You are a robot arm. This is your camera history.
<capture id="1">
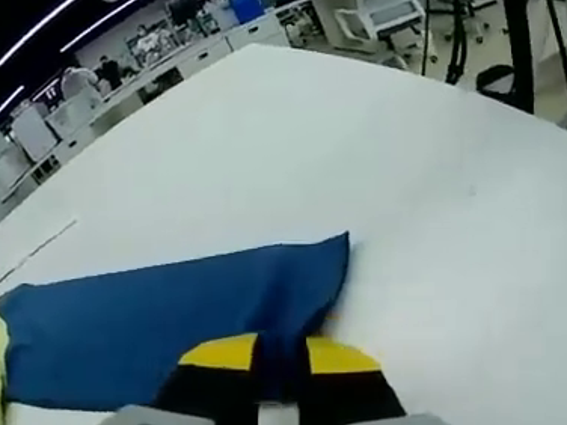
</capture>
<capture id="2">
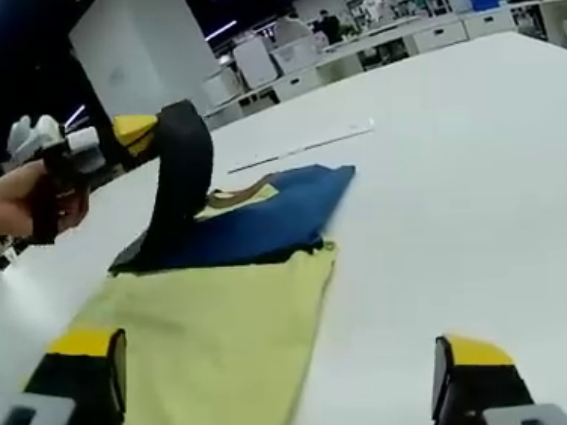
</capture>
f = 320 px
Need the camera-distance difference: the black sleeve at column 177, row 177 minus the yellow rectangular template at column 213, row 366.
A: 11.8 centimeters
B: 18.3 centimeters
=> A
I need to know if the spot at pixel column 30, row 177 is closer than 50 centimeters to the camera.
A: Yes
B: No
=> A
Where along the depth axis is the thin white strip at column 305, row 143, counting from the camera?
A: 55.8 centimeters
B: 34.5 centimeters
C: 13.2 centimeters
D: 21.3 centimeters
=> A
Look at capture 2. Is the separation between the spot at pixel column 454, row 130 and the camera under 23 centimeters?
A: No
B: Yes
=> A
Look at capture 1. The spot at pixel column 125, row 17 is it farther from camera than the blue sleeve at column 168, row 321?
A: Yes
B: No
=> A
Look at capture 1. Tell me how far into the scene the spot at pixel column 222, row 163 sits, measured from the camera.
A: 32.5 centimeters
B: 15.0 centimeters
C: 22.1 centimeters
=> A
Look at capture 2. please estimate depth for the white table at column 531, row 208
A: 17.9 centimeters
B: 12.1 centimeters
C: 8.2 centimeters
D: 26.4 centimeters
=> A
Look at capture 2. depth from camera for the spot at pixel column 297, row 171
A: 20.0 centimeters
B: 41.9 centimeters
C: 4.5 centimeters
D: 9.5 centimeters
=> B
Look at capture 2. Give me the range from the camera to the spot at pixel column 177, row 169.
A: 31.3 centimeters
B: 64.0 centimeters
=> A
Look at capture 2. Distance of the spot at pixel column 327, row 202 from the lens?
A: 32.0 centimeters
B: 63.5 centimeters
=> A
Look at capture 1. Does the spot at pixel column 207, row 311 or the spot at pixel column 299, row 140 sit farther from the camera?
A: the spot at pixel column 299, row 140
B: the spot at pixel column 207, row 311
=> A
